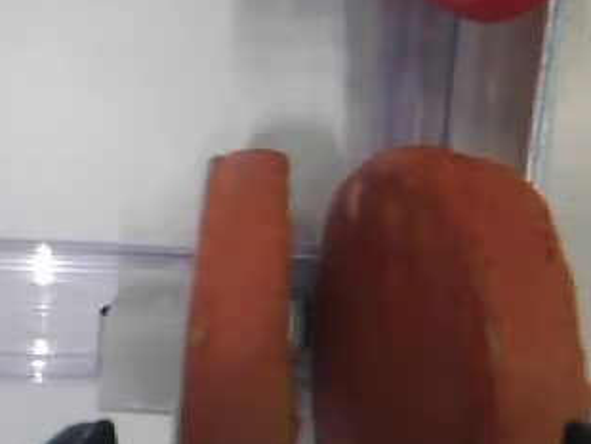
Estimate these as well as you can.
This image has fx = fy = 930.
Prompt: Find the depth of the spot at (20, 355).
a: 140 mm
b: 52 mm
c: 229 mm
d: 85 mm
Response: c

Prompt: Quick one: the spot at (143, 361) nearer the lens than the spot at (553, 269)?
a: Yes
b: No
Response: b

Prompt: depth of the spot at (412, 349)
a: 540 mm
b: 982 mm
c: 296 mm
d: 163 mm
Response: d

